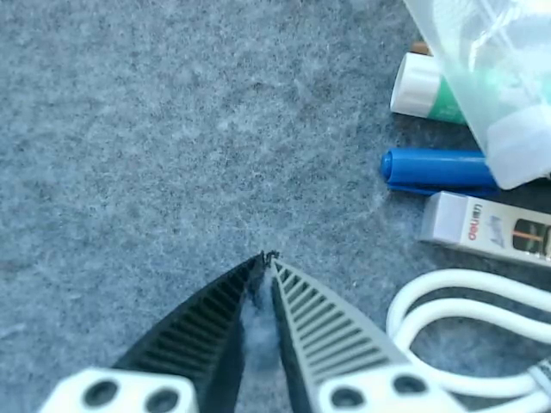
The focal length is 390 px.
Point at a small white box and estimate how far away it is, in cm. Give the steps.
Location: (485, 227)
Opposite edges: (484, 255), (496, 202)
Apparent span = sqrt((496 - 484)^2 + (255 - 202)^2) = 54 px
True span: about 1.7 cm
Depth = focal length * true span / apparent span = 390 * 1.7 / 54 = 12.3 cm
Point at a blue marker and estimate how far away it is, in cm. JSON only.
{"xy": [438, 169], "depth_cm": 13.0}
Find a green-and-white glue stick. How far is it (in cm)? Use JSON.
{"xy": [424, 89], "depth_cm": 13.1}
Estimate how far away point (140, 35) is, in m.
0.149
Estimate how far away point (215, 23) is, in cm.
14.8
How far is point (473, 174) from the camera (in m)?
0.130
